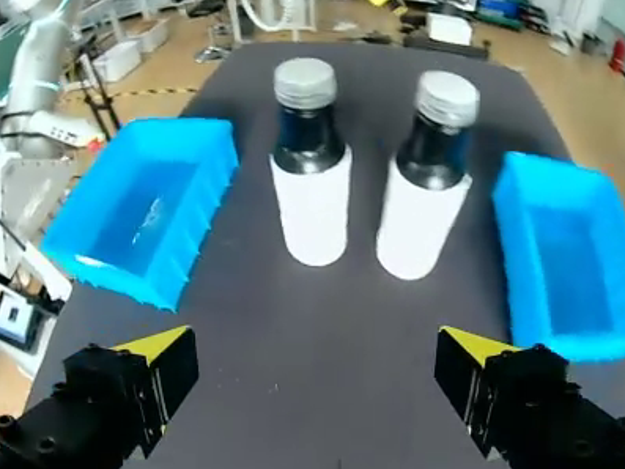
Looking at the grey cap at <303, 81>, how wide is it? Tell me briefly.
Just about 40 mm.
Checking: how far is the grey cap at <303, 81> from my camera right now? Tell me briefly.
About 199 mm.
